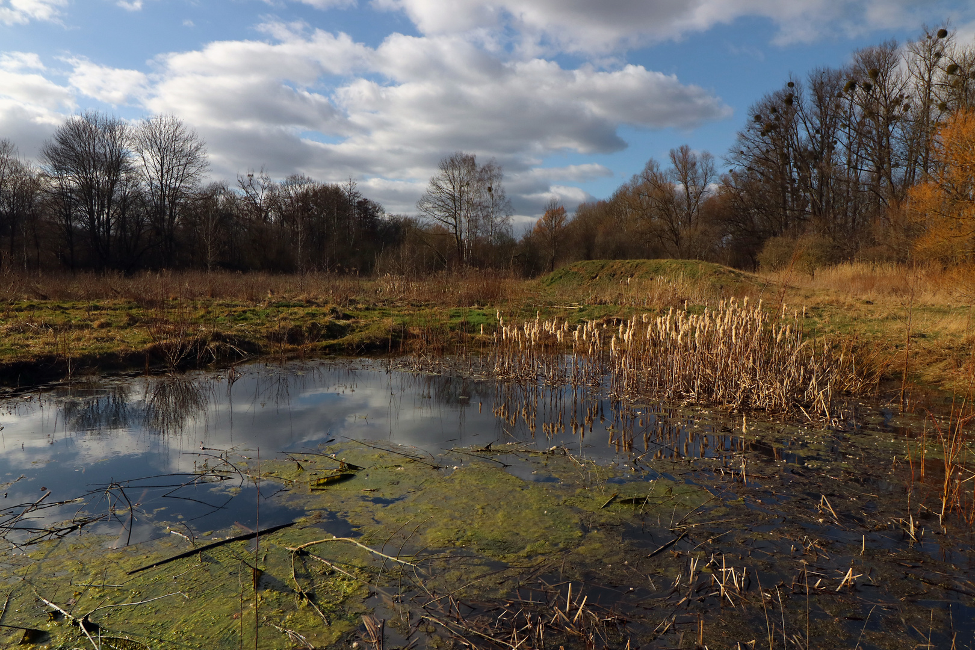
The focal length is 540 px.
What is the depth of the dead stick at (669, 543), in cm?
335.2
